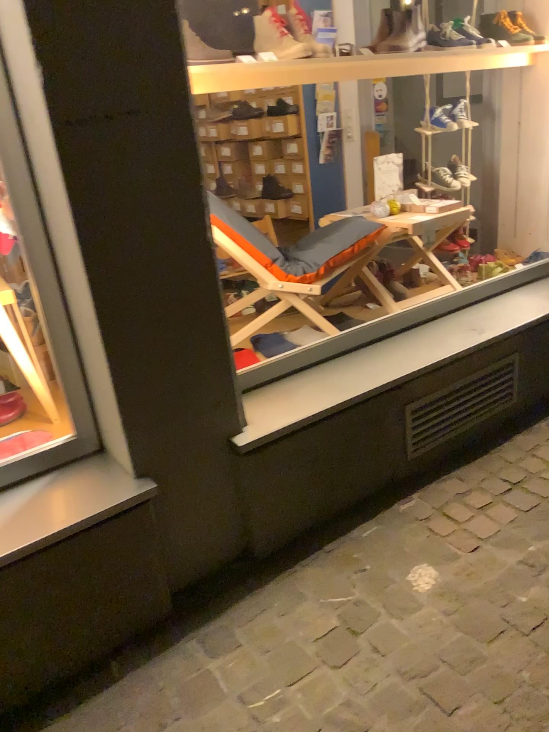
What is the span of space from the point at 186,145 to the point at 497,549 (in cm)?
146

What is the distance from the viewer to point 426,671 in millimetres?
1486

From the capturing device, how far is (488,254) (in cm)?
325

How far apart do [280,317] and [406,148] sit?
1.78 m

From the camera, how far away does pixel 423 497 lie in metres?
2.10

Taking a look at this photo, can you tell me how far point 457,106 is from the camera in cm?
303

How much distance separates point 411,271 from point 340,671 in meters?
2.22

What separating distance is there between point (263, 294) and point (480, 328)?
0.86 m

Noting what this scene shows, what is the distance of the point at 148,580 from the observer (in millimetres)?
1681

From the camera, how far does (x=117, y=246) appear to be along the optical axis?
1449 millimetres

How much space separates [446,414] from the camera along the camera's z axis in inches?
90.1

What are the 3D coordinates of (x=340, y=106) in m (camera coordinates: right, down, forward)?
(0.42, -1.58, 3.79)

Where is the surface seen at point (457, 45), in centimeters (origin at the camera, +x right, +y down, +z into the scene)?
(79, -135, 261)

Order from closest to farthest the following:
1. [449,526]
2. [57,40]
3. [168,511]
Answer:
1. [57,40]
2. [168,511]
3. [449,526]

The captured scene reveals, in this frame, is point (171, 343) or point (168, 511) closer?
point (171, 343)

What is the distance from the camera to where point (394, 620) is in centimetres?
164

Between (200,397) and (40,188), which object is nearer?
(40,188)

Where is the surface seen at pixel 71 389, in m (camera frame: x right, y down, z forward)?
(-0.56, 0.09, 1.69)

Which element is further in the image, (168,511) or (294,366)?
(294,366)

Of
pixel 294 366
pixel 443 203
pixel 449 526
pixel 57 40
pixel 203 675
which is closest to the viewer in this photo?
pixel 57 40

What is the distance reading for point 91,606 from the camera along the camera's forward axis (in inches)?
62.7

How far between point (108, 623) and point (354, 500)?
2.90 feet

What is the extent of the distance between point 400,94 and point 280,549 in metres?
2.79
